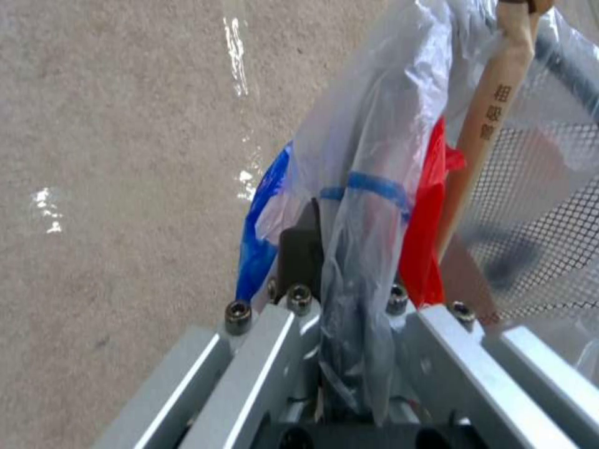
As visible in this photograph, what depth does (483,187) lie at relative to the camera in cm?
17.2

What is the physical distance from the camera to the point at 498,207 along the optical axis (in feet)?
0.579

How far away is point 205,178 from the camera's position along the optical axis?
0.447 meters

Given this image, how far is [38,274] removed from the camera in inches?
13.54

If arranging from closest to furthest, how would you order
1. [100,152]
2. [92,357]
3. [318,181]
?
[318,181] < [92,357] < [100,152]

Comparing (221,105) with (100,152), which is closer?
(100,152)

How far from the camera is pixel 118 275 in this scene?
37.6cm

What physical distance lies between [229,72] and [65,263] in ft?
1.015

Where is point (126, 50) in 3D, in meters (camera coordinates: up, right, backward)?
(0.187, -0.248, -0.436)

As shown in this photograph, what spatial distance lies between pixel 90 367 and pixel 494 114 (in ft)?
1.378

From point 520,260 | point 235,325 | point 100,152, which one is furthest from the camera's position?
point 100,152

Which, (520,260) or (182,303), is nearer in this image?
(520,260)

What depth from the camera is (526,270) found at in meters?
0.190

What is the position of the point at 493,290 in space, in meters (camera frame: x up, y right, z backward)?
(-0.034, 0.132, -0.206)

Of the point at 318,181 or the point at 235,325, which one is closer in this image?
the point at 235,325

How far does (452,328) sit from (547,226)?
0.142 m

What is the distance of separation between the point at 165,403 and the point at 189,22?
1.715ft

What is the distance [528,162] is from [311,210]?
12.4cm

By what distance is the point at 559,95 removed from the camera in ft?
0.447

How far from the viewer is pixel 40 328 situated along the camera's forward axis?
0.336 metres

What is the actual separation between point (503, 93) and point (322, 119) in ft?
0.217

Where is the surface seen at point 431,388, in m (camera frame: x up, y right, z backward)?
(-0.033, 0.035, -0.080)

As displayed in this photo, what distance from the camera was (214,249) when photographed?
43.3 centimetres
